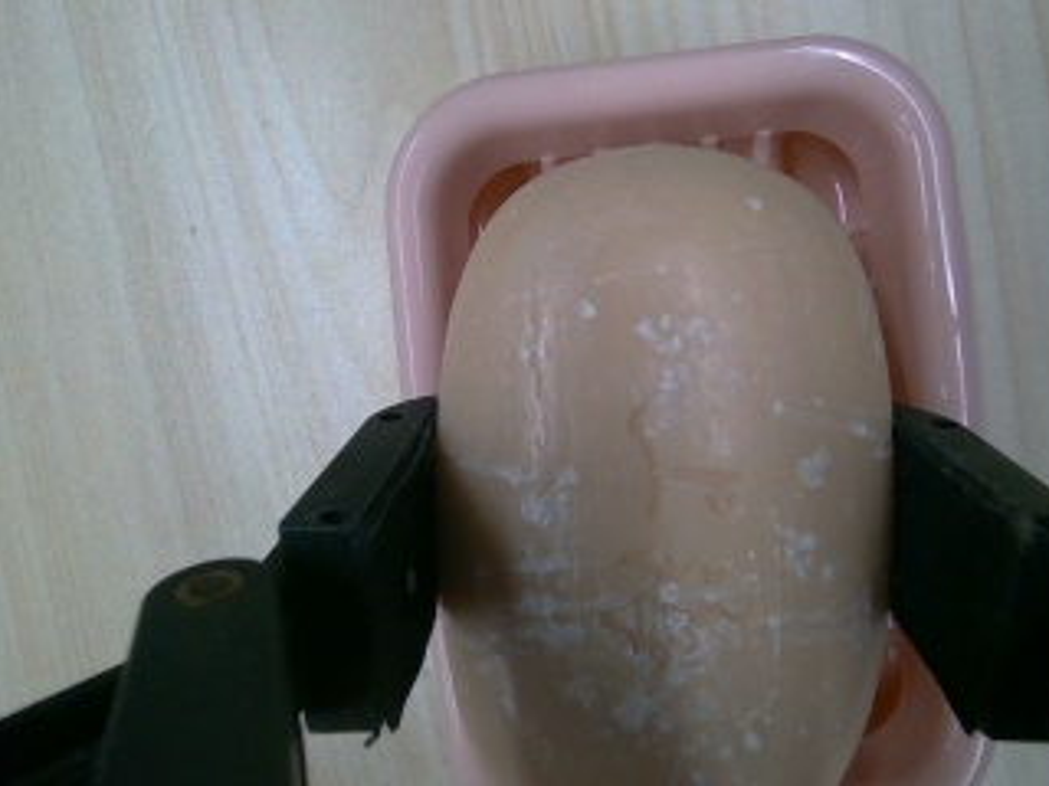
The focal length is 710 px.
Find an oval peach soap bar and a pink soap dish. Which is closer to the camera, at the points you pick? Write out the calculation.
Oval peach soap bar: at (667, 417), depth ≈ 7.1 cm
Pink soap dish: at (811, 106), depth ≈ 9.9 cm
Comparison: 7.1 < 9.9
Closer: oval peach soap bar
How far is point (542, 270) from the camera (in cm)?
7.3
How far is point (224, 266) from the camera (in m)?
0.140
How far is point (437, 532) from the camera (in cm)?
8.3
